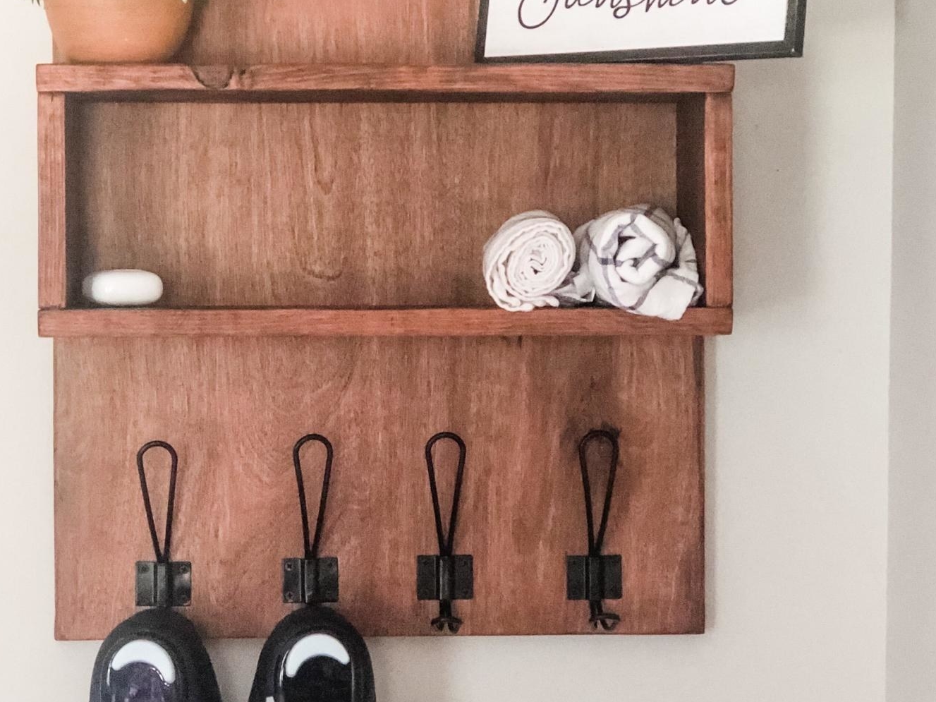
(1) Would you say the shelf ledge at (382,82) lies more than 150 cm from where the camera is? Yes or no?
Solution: No
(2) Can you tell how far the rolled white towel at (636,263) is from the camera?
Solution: It's about 94.2 cm away.
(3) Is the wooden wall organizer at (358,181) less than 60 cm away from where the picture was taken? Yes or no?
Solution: No
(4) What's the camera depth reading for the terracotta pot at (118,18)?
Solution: I'd say 95.2 cm.
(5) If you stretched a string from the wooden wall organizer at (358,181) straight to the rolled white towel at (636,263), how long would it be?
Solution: Best guess: 22.7 cm.
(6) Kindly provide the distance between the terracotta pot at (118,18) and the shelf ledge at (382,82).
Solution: Roughly 18.1 cm.
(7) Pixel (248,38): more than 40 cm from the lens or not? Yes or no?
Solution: Yes
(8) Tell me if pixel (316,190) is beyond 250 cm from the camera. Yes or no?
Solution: No
